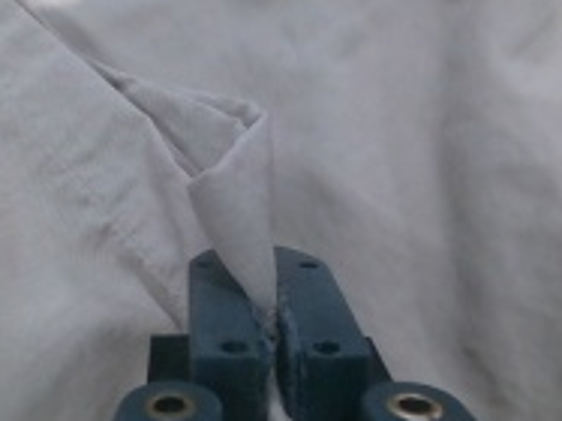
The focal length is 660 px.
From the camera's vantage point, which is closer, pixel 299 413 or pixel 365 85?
pixel 299 413

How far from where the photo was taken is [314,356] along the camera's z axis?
0.079 metres

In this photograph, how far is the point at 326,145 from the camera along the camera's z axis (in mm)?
200

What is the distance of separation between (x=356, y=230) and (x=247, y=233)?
0.075 m

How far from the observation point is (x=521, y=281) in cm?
16.0

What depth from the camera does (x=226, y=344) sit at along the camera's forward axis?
81mm

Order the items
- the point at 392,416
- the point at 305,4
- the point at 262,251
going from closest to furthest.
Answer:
the point at 392,416 → the point at 262,251 → the point at 305,4

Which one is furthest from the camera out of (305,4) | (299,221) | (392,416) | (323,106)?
(305,4)

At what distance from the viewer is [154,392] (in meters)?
0.071

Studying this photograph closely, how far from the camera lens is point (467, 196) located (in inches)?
7.15

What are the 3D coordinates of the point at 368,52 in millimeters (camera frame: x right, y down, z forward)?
(27, -51, 223)

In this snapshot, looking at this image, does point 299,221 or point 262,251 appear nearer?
point 262,251

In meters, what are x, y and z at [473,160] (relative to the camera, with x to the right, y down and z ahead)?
(0.051, -0.013, 0.187)

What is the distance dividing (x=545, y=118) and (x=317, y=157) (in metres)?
0.062

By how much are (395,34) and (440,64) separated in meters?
0.021

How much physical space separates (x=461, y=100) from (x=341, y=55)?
4.3 cm

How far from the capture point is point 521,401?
14.0 centimetres

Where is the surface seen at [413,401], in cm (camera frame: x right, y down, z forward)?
(1.4, 2.1, 7.3)

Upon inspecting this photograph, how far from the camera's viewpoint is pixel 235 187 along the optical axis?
118 mm

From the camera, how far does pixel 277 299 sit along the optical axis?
0.096m

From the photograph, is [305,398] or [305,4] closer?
[305,398]

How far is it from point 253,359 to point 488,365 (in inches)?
3.53
